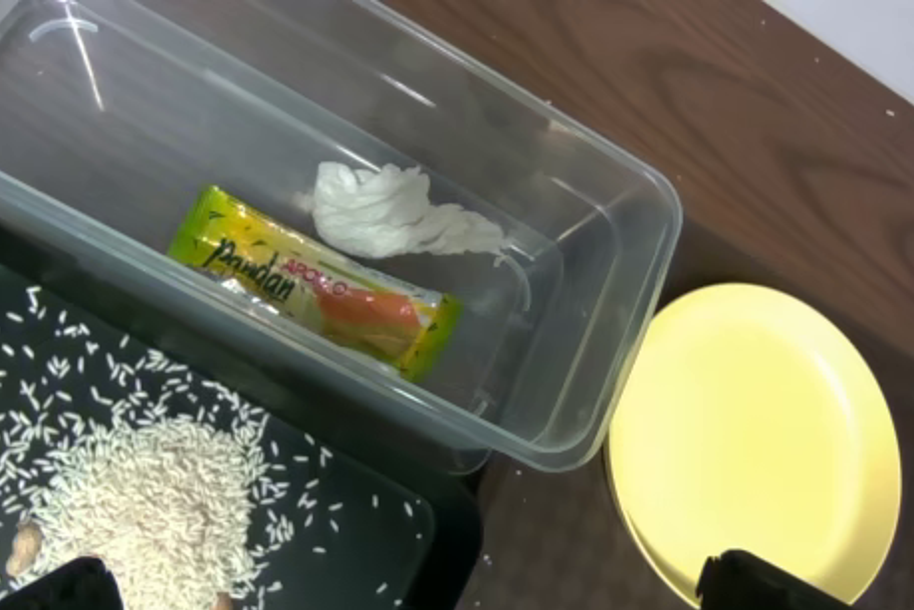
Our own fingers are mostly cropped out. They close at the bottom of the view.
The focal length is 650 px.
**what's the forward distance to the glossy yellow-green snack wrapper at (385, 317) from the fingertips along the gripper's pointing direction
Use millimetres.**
In the gripper's forward direction, the gap from the tips to the glossy yellow-green snack wrapper at (385, 317) measures 217mm.

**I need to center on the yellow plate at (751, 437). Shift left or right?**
To bring the tool in line with the yellow plate at (751, 437), nudge it right.

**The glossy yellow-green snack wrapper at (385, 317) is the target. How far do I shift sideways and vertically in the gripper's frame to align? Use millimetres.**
The sideways and vertical offset from the gripper's axis to the glossy yellow-green snack wrapper at (385, 317) is 10mm to the left and 47mm down.

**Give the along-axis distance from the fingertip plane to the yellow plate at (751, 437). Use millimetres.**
The along-axis distance from the fingertips to the yellow plate at (751, 437) works out to 239mm.

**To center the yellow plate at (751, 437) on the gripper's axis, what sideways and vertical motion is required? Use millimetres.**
The sideways and vertical offset from the gripper's axis to the yellow plate at (751, 437) is 197mm to the right and 129mm down.

